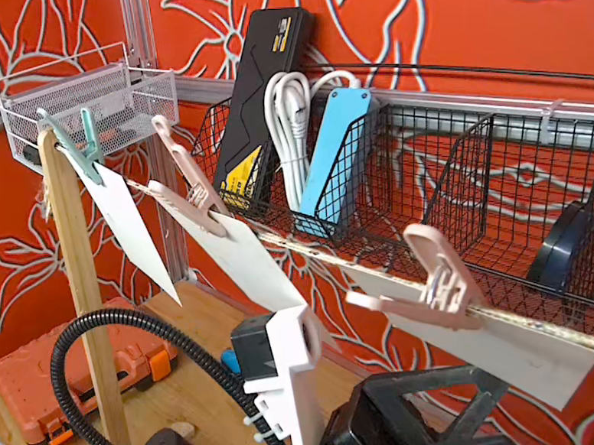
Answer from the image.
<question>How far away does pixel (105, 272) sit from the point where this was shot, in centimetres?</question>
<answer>97.5 cm</answer>
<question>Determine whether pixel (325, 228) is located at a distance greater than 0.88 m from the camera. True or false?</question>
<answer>false</answer>
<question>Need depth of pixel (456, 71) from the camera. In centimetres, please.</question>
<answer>60.9 cm</answer>
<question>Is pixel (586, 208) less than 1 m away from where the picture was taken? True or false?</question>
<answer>true</answer>
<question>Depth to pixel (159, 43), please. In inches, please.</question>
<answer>35.2 in</answer>
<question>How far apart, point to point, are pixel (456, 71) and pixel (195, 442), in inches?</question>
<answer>21.3 in</answer>
